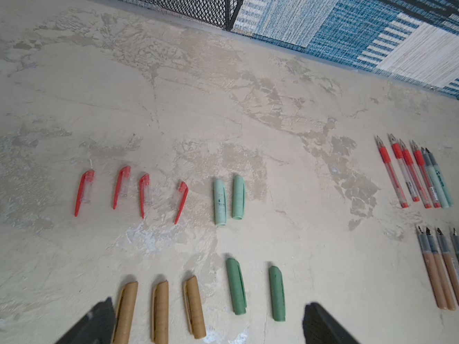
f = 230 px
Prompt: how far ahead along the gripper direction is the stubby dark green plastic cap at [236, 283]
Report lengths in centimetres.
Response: 13.4cm

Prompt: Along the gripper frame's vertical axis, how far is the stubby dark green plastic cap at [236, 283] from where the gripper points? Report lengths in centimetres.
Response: 13.3cm down

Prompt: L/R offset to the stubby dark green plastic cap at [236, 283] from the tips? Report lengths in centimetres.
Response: 3.5cm to the right

